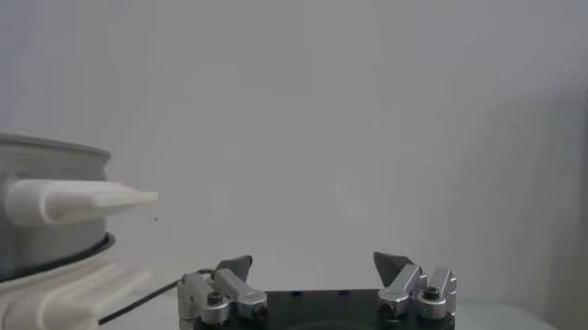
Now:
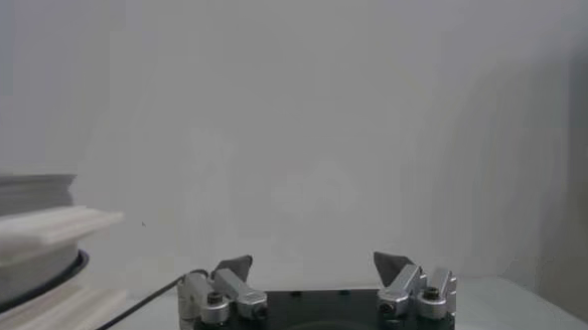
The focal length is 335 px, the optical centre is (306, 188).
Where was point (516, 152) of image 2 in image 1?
[528, 178]
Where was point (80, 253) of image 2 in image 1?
[106, 234]
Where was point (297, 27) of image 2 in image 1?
[323, 41]
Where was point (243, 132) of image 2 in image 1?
[262, 137]
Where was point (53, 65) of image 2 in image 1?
[86, 59]
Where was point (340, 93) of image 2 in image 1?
[360, 107]
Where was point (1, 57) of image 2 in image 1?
[38, 48]
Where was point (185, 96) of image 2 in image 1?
[210, 98]
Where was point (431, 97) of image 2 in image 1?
[448, 118]
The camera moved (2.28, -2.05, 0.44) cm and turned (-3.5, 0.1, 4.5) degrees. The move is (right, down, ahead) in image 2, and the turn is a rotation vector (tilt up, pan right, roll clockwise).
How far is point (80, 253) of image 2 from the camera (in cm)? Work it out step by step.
Same point in image 1: (106, 234)
Lens distortion: small
With the camera's turn undone = (106, 234) rotated by (3.5, -0.1, -4.5) degrees = (110, 229)
Disparity in x = 110 − 80 = 30 px
Pixels from centre = 110 − 306 = -196 px
Depth = (focal length × move right − pixels from centre × move ahead) ÷ disparity = (335 × 2.28 − (-196) × 0.44) ÷ 30 = (763.8 − (-86.24)) ÷ 30 = 850.04 ÷ 30 = 28.3 cm
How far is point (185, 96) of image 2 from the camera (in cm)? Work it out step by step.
Same point in image 1: (210, 98)
Lens distortion: small
With the camera's turn undone = (210, 98) rotated by (3.5, -0.1, -4.5) degrees = (200, 84)
Disparity in x = 200 − 185 = 15 px
Pixels from centre = 200 − 306 = -106 px
Depth = (focal length × move right − pixels from centre × move ahead) ÷ disparity = (335 × 2.28 − (-106) × 0.44) ÷ 15 = (763.8 − (-46.64)) ÷ 15 = 810.44 ÷ 15 = 54.0 cm
